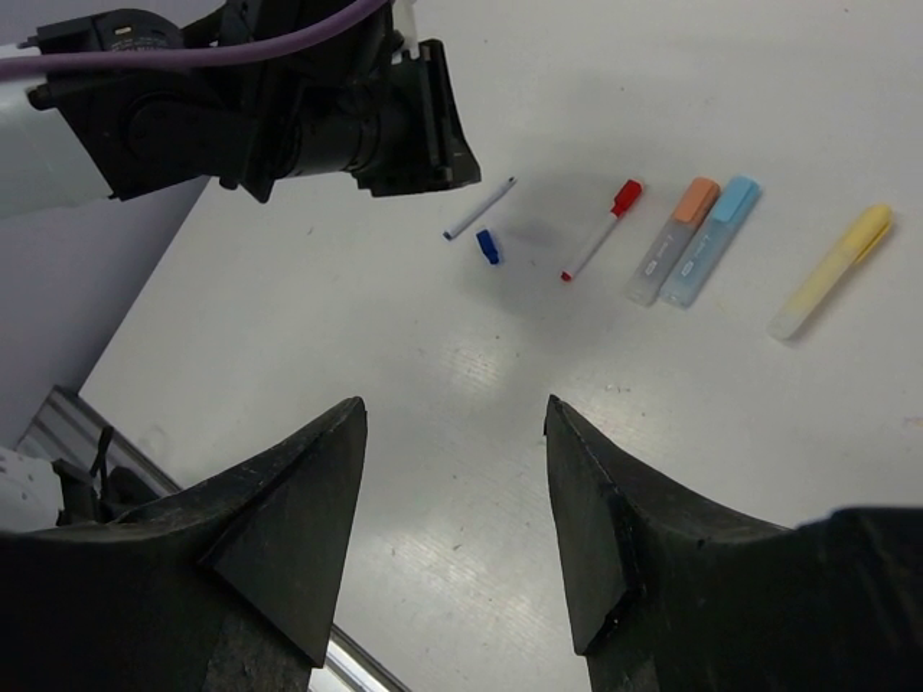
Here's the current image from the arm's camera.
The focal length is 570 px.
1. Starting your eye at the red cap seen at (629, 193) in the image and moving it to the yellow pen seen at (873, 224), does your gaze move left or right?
right
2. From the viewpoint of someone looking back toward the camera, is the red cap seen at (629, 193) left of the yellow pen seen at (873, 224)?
no
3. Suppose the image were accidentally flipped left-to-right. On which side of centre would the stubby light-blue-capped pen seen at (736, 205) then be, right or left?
left
